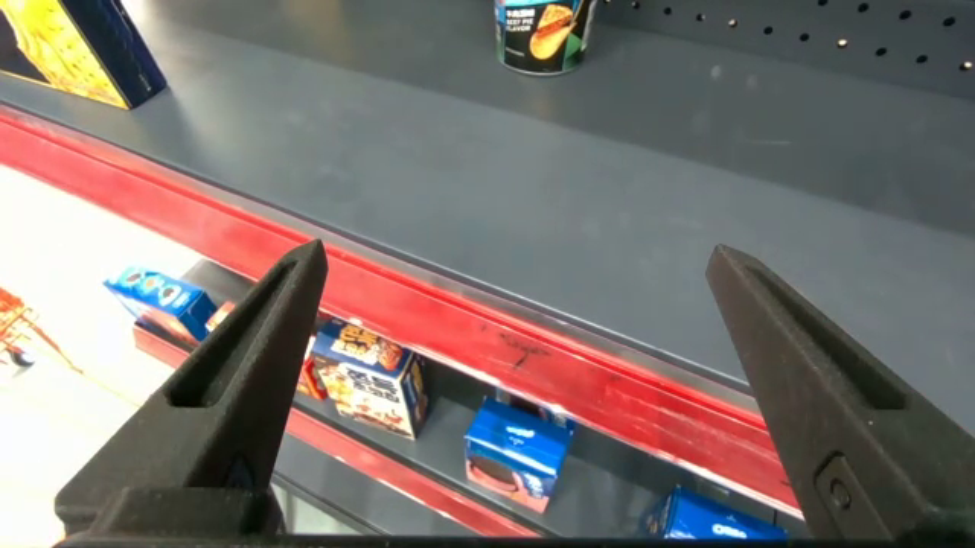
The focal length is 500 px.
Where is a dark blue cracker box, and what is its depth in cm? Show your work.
Location: (171, 305)
Endpoints: (110, 279), (207, 321)
Apparent span = sqrt((207 - 110)**2 + (321 - 279)**2) = 106 px
Actual span ~ 13.9 cm
Depth = focal length * actual span / apparent span = 500 * 13.9 / 106 = 65.6 cm
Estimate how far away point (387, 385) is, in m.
0.500
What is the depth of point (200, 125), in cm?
34.2
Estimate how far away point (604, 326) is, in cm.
25.8
